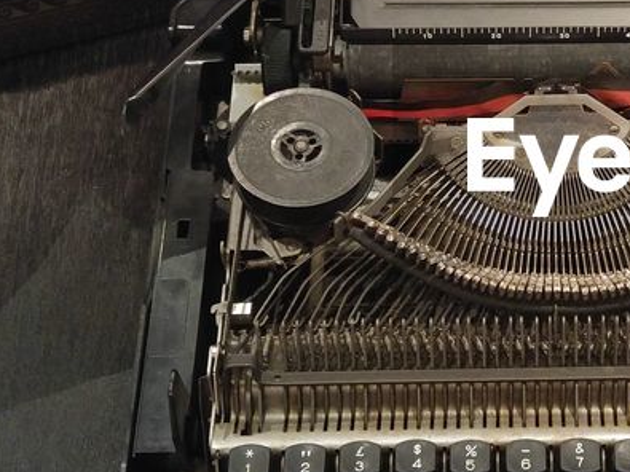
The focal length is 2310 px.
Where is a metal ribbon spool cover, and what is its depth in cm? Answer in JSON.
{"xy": [302, 160], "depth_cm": 81.1}
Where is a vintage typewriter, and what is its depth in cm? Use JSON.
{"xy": [571, 351], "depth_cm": 82.0}
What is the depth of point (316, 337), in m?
0.82
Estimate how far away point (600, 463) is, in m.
0.80
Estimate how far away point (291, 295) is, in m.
0.83
